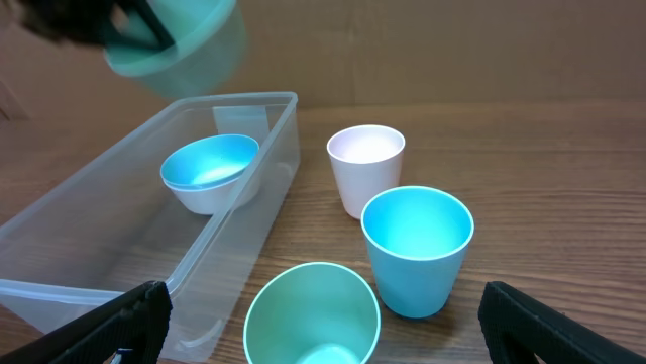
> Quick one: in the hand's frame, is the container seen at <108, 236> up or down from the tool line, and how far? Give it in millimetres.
128 down
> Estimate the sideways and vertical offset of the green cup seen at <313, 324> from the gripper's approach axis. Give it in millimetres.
5 left and 116 down
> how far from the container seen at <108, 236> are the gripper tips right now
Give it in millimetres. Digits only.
341
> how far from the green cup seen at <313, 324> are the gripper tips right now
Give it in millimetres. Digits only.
151
